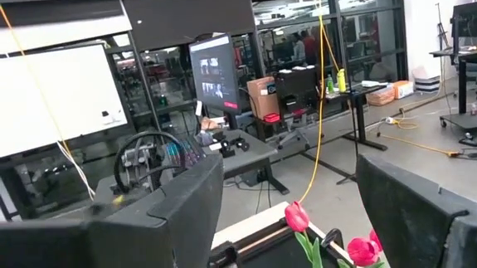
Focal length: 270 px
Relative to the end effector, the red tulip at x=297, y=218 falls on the right.
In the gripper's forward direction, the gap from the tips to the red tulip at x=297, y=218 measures two hundred sixty-one millimetres.
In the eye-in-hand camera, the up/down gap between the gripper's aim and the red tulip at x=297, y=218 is two hundred fifty-four millimetres down.
